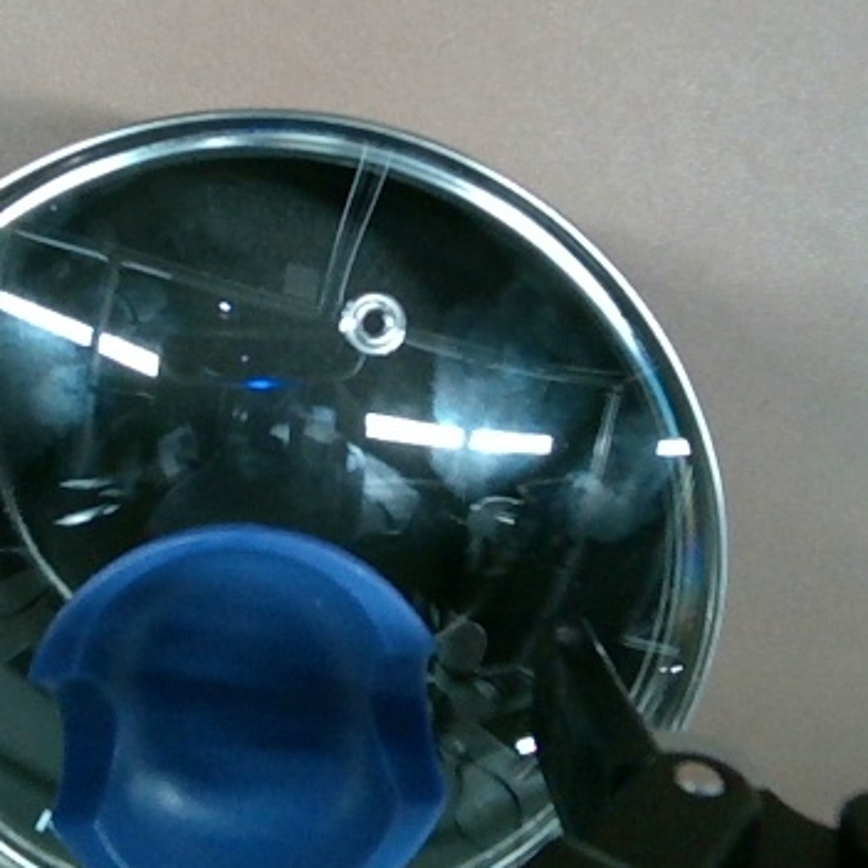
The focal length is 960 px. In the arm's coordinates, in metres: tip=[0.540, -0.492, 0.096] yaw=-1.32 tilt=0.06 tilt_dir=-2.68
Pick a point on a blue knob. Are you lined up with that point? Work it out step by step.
Blue knob: at (233, 718)
Going straight down, the gripper lands at: (254, 669)
Gap right in the image: about -0.001 m
Gap up in the image: about 0.008 m (measured in the arm's xy plane; from this camera angle, the point appears below the landing spot)
Image right, in the arm's axes = (cos(yaw), sin(yaw)) = (cos(-1.32), sin(-1.32)) = (0.248, -0.969)
Image up, in the arm's axes = (-sin(yaw), cos(yaw)) = (0.969, 0.248)
Move = gap right * image right + gap up * image up = -0.001 * (0.248, -0.969) + 0.008 * (0.969, 0.248) = (0.008, 0.003) m
Goal = tip + move = (0.540, -0.492) + (0.008, 0.003) = (0.548, -0.489) m
Length of the move = sqrt(0.008^2 + 0.003^2) = 0.009 m
Lined up (within 0.02 m)? 0.009 < 0.02, so yes
